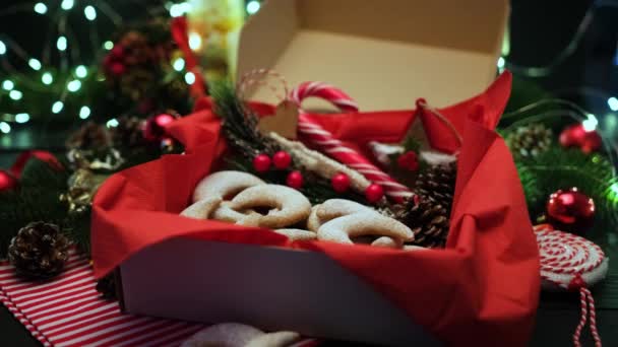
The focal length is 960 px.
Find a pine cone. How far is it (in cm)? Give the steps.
Location: (39, 251)
Endpoints: (9, 261), (68, 240)
Apparent size = √((68 − 9)² + (261 − 240)²) = 63 px
Real size ≈ 4.4 cm
Distance = focal length × real size ÷ apparent size = 960 × 4.4 ÷ 63 = 67.0 cm
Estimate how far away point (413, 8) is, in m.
0.875
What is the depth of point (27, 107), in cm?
100.1
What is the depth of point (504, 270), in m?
0.576
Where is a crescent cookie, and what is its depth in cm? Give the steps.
Location: (363, 227)
Endpoints: (319, 228), (408, 227)
Apparent size = √((408 − 319)² + (228 − 227)²) = 89 px
Real size ≈ 5.8 cm
Distance = focal length × real size ÷ apparent size = 960 × 5.8 ÷ 89 = 62.6 cm
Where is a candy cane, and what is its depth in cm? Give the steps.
Location: (338, 145)
Endpoints: (298, 86), (397, 201)
Apparent size = √((397 − 298)² + (201 − 86)²) = 152 px
Real size ≈ 12.2 cm
Distance = focal length × real size ÷ apparent size = 960 × 12.2 ÷ 152 = 77.1 cm
